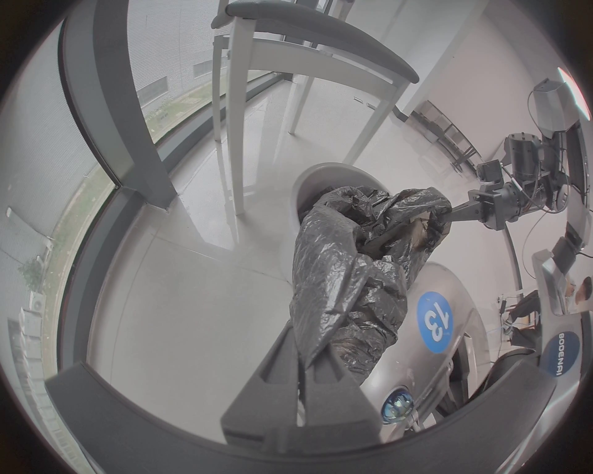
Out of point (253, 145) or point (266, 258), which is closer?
point (266, 258)

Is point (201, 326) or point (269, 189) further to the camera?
point (269, 189)

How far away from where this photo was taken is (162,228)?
0.369m

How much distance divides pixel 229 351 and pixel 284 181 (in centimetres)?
52.6

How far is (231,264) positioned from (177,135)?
0.489 metres

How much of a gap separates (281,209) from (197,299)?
13.35 inches

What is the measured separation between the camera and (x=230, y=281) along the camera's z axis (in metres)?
0.376

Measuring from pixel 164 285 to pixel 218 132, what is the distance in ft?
1.774

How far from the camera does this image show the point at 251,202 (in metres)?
0.465

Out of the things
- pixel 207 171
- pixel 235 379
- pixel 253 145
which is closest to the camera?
pixel 235 379

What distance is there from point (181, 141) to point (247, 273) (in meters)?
0.491

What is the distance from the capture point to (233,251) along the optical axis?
405 millimetres

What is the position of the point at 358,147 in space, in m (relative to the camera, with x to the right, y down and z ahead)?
(0.177, -0.256, 0.403)

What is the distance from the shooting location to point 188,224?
396 millimetres

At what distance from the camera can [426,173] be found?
99.7cm

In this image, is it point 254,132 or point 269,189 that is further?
point 254,132

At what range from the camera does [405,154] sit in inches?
39.75

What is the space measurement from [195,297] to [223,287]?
7.5 cm

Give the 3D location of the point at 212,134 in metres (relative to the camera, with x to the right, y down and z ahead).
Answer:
(-0.335, -0.413, 0.526)

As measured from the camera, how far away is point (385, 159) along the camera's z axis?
0.845 metres

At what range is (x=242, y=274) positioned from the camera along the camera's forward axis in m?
0.391

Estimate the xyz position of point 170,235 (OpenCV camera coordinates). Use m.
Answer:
(-0.347, -0.005, 0.369)

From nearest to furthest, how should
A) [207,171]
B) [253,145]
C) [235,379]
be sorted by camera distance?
[235,379], [207,171], [253,145]
